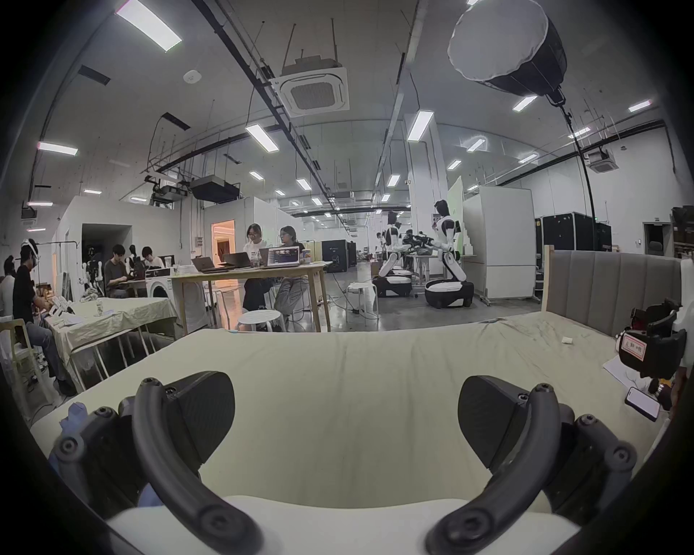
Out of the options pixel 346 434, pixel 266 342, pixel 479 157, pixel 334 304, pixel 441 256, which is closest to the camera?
pixel 346 434

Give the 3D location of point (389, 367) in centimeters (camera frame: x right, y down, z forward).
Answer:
(12.6, 27.3, 58.3)

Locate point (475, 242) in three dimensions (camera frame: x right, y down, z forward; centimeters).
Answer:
(206.9, -58.5, 290.8)

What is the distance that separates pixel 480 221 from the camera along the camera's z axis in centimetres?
261.0

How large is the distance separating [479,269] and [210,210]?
26.967 ft

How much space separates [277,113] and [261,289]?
3235 mm

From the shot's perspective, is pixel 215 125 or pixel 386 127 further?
pixel 386 127

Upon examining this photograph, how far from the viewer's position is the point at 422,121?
3.062m

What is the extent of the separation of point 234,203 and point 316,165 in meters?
3.605

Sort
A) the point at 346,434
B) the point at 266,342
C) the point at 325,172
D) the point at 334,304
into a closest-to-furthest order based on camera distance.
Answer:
1. the point at 346,434
2. the point at 266,342
3. the point at 334,304
4. the point at 325,172

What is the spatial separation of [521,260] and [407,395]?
126.66 inches

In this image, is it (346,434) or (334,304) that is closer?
(346,434)

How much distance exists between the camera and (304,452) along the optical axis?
286 millimetres

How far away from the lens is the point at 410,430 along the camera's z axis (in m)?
0.327

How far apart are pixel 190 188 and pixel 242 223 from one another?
2.152 metres

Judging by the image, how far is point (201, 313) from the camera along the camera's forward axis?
85.40 inches

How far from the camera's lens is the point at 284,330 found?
4.811 feet

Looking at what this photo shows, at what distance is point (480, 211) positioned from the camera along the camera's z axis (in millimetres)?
2596

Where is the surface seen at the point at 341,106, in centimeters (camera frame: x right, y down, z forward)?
(-10.2, -273.2, 252.7)

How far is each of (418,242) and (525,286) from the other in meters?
1.896

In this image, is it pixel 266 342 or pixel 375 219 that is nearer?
pixel 266 342

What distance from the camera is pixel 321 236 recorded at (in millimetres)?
8149

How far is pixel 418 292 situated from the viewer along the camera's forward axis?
3623mm
